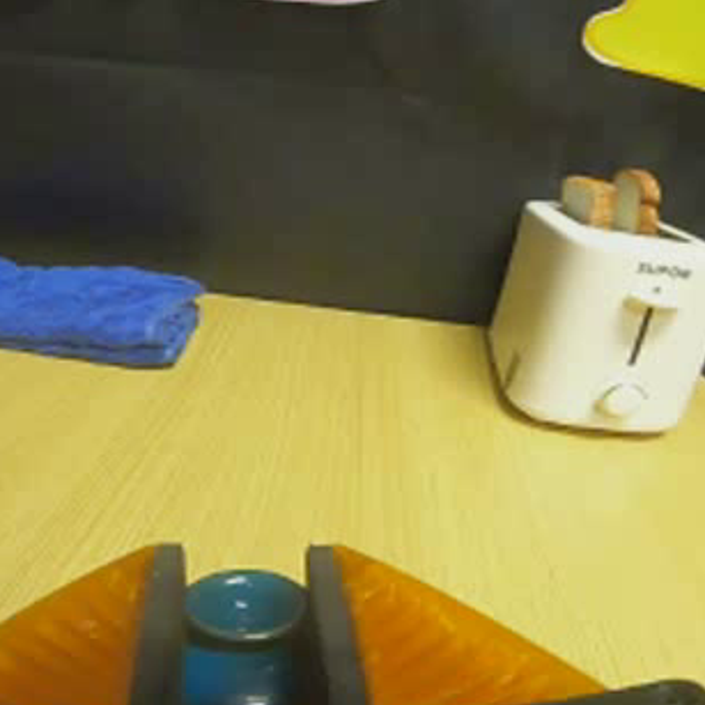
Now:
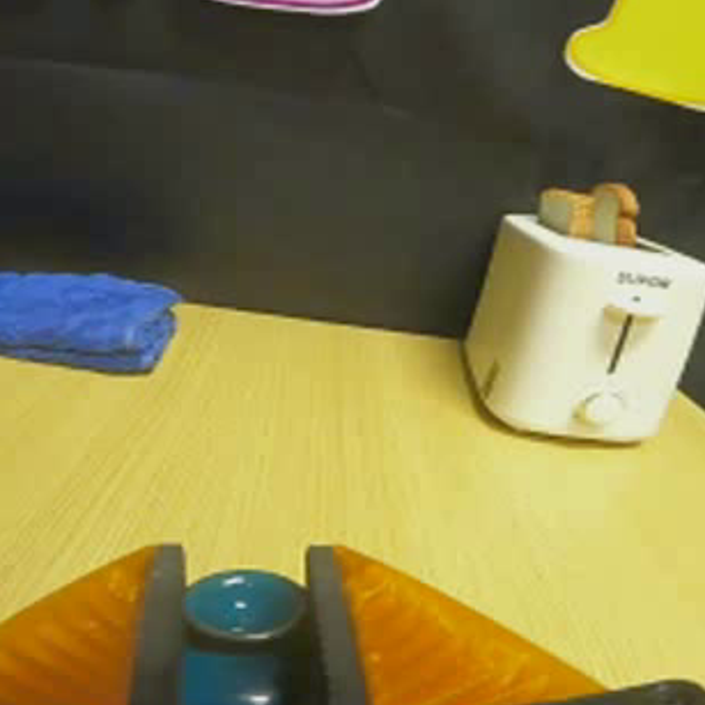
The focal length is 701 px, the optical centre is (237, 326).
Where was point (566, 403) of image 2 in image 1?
[586, 394]
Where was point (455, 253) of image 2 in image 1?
[478, 240]
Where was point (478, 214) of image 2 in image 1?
[500, 201]
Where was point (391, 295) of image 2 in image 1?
[415, 282]
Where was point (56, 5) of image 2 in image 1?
[66, 1]
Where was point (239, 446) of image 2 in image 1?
[258, 440]
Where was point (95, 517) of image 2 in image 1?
[111, 515]
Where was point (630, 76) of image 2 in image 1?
[650, 61]
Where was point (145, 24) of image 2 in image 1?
[157, 18]
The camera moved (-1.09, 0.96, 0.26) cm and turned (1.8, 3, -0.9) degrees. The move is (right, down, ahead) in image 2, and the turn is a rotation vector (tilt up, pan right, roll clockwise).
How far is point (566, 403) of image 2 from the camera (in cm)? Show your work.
In image 1: (586, 394)
Lens distortion: too large to triangulate
Depth by eye ≈ 40.1 cm
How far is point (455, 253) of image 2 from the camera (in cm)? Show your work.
In image 1: (478, 240)
Lens distortion: too large to triangulate
Depth by eye ≈ 56.6 cm
